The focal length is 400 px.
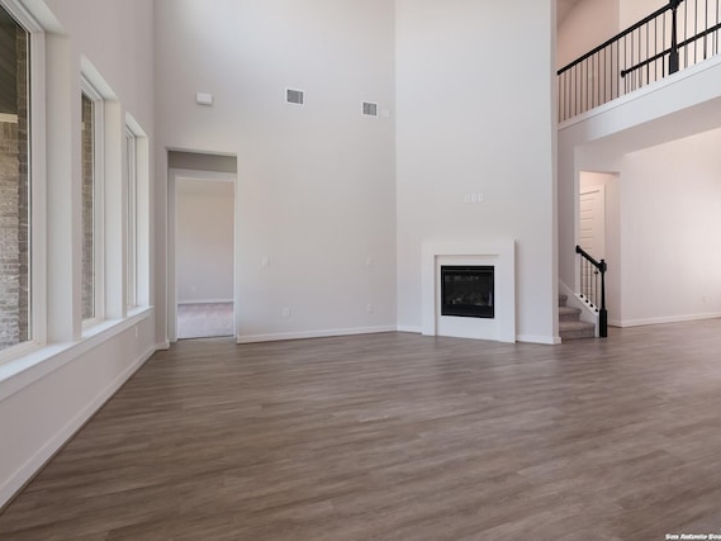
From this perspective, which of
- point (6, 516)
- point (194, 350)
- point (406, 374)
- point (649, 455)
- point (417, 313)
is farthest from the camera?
point (417, 313)

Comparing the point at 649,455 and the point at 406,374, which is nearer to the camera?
the point at 649,455

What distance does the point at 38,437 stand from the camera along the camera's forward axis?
7.44 ft

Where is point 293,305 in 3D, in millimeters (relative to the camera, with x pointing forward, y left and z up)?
(6089, 1012, -537)

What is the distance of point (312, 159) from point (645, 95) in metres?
4.57

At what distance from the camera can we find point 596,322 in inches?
237

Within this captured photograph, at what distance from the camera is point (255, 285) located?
232 inches

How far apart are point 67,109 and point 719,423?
4867mm

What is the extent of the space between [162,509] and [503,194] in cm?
539

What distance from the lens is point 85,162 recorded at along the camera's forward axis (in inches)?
139

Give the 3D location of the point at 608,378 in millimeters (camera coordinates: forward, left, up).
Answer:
(3812, -2391, -1037)

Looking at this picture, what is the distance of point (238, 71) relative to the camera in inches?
228

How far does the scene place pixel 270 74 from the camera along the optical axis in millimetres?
5948

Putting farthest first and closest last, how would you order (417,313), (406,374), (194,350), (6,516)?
(417,313) > (194,350) > (406,374) > (6,516)

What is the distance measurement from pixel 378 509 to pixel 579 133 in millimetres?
6394

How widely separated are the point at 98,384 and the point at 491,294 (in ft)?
15.8

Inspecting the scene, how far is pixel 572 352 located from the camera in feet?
16.2

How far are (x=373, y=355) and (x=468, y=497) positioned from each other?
10.1 ft

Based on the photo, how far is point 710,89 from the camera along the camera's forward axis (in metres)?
4.36

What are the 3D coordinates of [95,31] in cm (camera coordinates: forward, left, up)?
(314, 204, 185)

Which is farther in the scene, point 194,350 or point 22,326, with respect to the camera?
point 194,350

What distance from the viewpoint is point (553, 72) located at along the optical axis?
17.8 feet

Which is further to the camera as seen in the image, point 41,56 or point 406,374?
point 406,374
